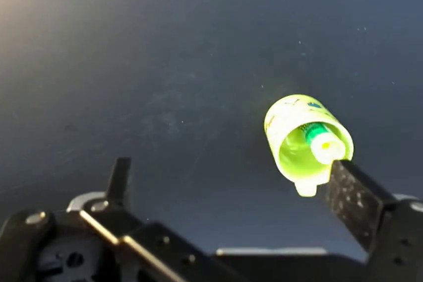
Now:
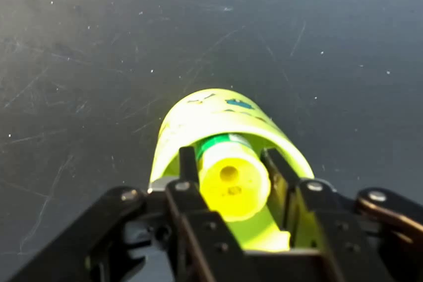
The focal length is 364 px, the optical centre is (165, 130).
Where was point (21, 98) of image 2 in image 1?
[190, 102]
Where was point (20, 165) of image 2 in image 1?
[186, 137]
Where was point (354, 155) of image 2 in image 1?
[373, 127]
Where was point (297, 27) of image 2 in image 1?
[341, 61]
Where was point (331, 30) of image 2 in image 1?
[360, 62]
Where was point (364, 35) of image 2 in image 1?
[378, 64]
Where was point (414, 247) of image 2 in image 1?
on the gripper
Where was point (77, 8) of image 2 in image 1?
[224, 56]
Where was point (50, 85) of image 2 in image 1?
[207, 95]
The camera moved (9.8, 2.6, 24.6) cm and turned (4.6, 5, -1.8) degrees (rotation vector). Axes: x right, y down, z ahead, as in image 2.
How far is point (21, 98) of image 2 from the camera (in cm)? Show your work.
Match in image 1: (190, 102)
Lens distortion: small
Without the rotation = (190, 102) rotated by (-4.6, -5, 1.8) degrees = (159, 132)
Shift in x = 159 − 21 = 138 px
Pixels from centre = 159 − 165 = -6 px
Depth = (focal length × move right − pixels from centre × move ahead) / shift = (364 × 9.8 − (-6) × 24.6) / 138 = (3567.2 − (-147.6)) / 138 = 3714.8 / 138 = 26.9 cm
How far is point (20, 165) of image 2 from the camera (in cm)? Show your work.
Match in image 1: (186, 137)
Lens distortion: small
Without the rotation = (186, 137) rotated by (-4.6, -5, 1.8) degrees = (154, 166)
Shift in x = 154 − 20 = 134 px
Pixels from centre = 154 − 165 = -11 px
Depth = (focal length × move right − pixels from centre × move ahead) / shift = (364 × 9.8 − (-11) × 24.6) / 134 = (3567.2 − (-270.6)) / 134 = 3837.8 / 134 = 28.6 cm
